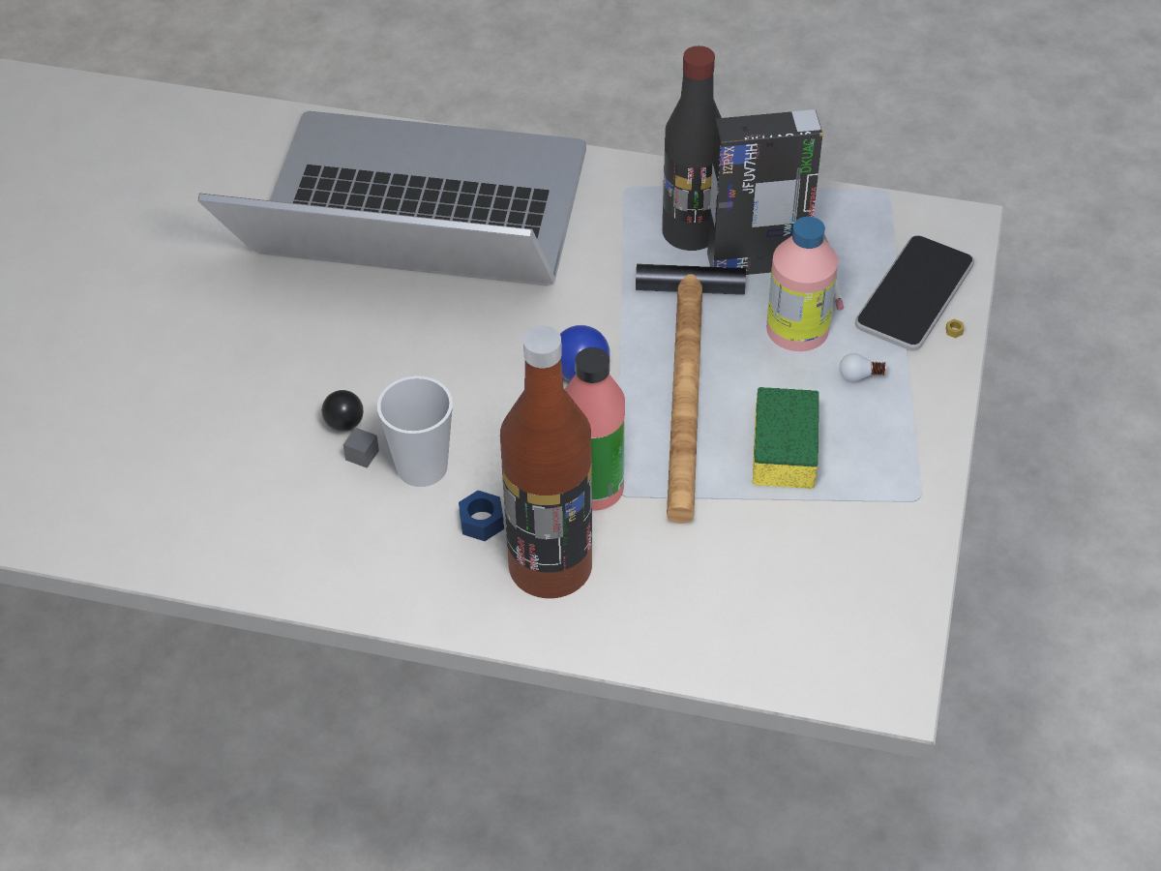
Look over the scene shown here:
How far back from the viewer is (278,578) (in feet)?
5.75

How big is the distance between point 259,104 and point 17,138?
265 millimetres

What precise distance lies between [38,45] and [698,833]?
5.838 ft

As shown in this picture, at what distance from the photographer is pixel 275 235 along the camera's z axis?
1.92 metres

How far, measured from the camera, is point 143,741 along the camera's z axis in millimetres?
2371

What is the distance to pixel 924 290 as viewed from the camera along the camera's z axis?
77.09 inches

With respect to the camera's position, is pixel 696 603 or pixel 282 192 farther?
pixel 282 192

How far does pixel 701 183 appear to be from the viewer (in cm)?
193.7

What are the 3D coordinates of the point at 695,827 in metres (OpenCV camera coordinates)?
(0.135, 0.462, 2.290)

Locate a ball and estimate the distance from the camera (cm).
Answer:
[342,410], 183.2 cm

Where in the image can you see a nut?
[481,505]

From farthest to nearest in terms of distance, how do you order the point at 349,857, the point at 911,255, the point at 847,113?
the point at 847,113 > the point at 349,857 > the point at 911,255

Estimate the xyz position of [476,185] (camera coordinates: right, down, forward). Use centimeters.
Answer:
(-11.0, -26.4, 205.7)

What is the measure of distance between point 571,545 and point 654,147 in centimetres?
146.7

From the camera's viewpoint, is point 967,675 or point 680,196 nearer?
point 680,196

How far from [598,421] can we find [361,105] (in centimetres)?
154.6

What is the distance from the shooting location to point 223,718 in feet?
7.84

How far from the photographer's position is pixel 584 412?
66.80 inches

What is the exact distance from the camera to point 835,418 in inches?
73.37
